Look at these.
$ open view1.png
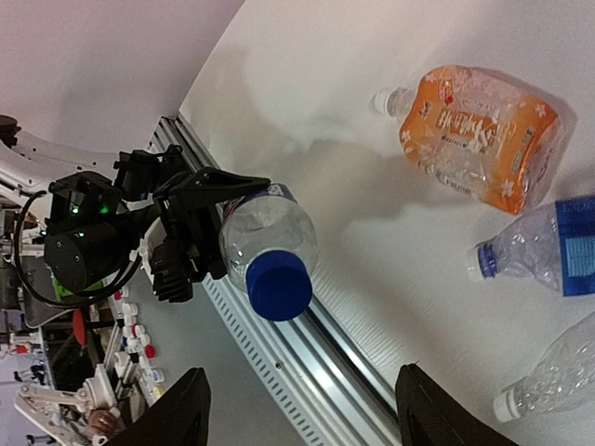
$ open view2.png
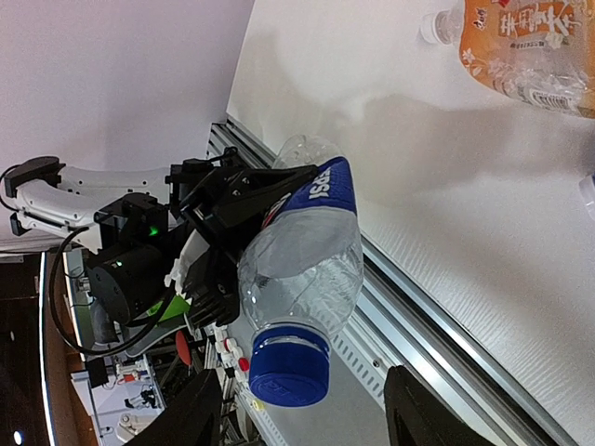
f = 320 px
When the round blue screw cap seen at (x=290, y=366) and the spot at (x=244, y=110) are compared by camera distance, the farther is the spot at (x=244, y=110).
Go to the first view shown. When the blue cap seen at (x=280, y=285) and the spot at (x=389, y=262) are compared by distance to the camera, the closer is the blue cap seen at (x=280, y=285).
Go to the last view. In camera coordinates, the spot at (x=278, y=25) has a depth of 0.469 meters.
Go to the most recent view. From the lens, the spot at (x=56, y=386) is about 3.011 meters away.
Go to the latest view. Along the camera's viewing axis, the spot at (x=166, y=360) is 3.344 meters out.
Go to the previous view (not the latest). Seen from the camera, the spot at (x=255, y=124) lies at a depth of 0.487 meters.
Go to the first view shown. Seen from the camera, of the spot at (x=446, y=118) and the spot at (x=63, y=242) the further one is the spot at (x=446, y=118).
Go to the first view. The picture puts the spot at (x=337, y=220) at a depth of 0.382 meters.
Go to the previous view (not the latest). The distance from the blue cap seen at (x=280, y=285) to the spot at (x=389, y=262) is 0.229 meters.
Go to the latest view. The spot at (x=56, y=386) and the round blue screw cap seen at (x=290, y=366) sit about 4.894 meters from each other.
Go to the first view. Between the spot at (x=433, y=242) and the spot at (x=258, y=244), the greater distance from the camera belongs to the spot at (x=433, y=242).
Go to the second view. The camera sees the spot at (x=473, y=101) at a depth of 0.239 meters.
